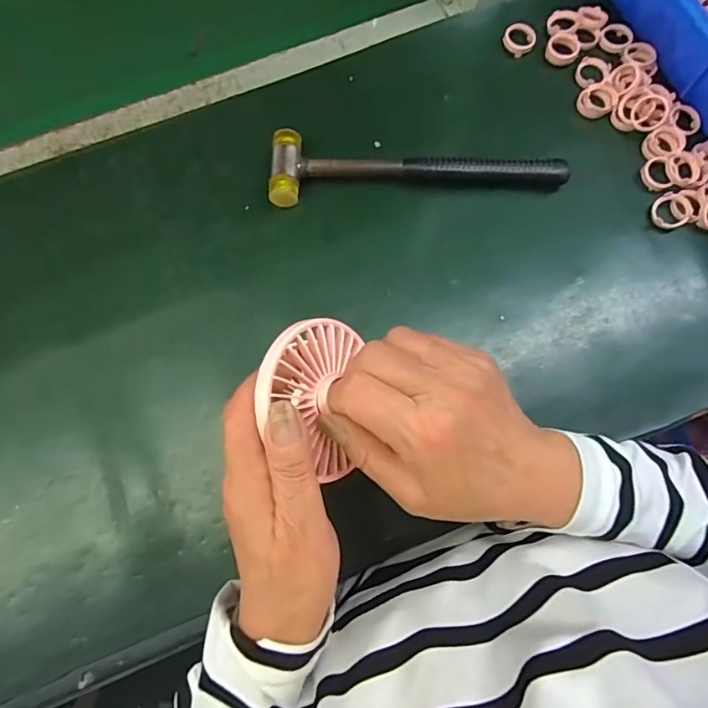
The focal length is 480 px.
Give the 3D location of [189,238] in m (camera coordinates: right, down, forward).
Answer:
(-0.136, -0.095, 0.399)

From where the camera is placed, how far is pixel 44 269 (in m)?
0.391

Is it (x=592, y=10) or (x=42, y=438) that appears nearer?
(x=42, y=438)

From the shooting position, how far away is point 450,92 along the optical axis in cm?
42.7

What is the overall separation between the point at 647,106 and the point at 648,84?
0.017 meters

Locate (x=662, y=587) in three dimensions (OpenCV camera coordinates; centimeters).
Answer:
(14.6, 11.1, 22.9)

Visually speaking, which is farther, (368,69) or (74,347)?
(368,69)

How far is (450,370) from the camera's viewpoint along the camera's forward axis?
0.233 m

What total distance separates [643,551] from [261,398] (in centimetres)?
21.3

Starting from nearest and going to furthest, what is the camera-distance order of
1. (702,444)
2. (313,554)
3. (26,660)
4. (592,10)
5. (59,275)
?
(313,554) < (26,660) < (59,275) < (592,10) < (702,444)

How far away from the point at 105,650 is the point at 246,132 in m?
0.412

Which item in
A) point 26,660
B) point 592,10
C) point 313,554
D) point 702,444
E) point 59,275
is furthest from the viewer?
point 702,444

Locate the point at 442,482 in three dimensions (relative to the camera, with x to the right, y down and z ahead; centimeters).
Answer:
(4.1, 5.9, 22.4)

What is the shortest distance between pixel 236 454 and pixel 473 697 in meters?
0.151

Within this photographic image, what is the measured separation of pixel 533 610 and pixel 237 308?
0.930 feet

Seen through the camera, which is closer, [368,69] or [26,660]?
[26,660]

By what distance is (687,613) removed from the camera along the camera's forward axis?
0.705ft

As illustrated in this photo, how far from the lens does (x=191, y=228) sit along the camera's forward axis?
0.401 m

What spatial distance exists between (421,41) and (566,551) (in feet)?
1.414

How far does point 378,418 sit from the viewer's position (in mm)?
222

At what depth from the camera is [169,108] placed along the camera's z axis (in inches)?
17.06

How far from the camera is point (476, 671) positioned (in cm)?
22.3

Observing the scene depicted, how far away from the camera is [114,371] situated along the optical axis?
0.372 m
